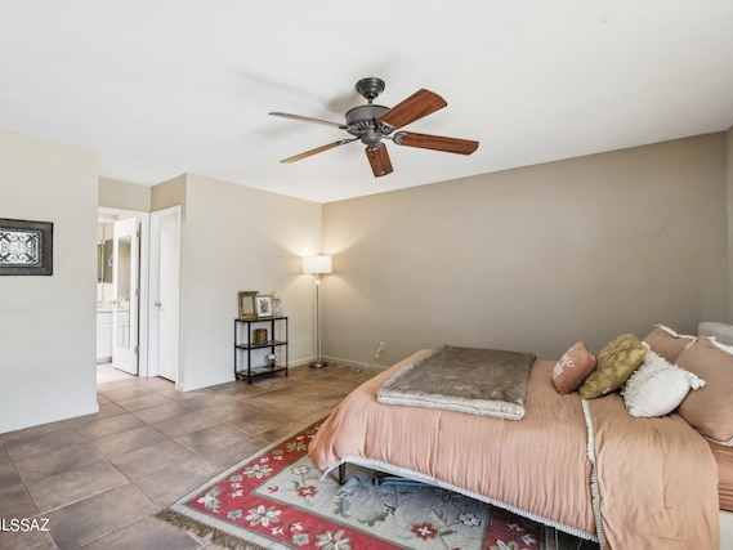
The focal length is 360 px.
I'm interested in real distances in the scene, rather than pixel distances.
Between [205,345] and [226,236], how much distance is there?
137 cm

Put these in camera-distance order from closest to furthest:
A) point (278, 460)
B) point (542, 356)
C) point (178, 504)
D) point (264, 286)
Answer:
point (178, 504) → point (278, 460) → point (542, 356) → point (264, 286)

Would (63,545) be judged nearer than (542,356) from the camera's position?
Yes

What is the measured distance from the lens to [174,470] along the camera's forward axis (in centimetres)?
243

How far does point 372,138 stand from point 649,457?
2.13 meters

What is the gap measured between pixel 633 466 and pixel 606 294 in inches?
96.0

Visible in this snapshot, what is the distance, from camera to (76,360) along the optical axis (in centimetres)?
328

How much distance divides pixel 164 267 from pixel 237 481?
10.7 ft

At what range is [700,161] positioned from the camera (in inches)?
129

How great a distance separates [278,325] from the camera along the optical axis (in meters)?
5.18

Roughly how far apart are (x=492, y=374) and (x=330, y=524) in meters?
1.40

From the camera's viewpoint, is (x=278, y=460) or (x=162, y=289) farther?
(x=162, y=289)

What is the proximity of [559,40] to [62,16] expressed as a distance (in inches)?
97.9

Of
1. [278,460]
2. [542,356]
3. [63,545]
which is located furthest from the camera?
[542,356]

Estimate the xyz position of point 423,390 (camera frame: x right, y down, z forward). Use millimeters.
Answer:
(330, 688, 2178)

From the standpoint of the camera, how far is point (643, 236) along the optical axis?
3.48 metres

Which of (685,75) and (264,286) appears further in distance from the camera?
(264,286)

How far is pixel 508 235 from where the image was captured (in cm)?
417

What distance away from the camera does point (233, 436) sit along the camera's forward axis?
2983 millimetres

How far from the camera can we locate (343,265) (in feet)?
18.2

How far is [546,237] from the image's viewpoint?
394 cm

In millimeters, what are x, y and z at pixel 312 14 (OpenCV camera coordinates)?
(-259, -1227, 1702)

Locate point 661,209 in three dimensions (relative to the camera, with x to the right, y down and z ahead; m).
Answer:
(2.65, -0.59, 3.42)
